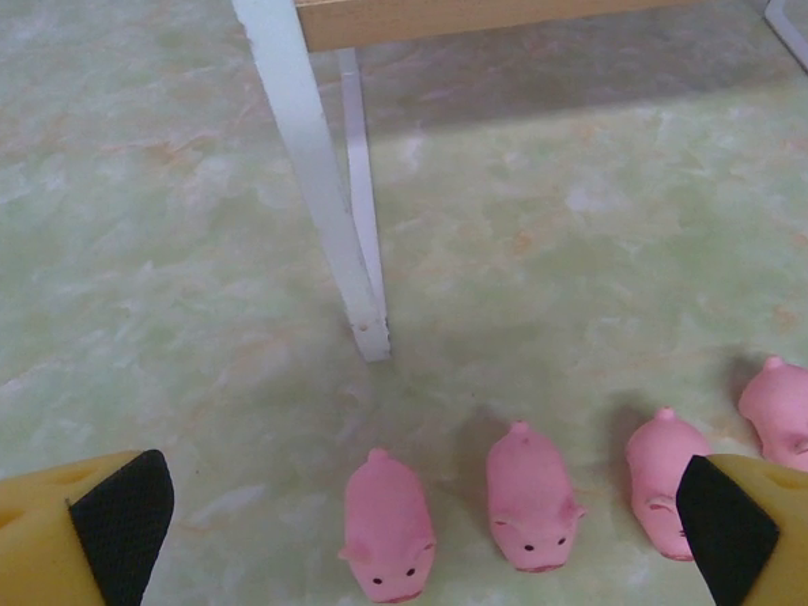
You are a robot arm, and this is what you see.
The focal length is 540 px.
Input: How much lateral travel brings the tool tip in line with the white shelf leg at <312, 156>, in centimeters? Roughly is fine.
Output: Left by 3 centimeters.
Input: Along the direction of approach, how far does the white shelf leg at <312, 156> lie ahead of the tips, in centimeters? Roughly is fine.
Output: 6 centimeters.
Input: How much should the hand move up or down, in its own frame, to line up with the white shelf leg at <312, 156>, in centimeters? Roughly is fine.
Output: Up by 3 centimeters.
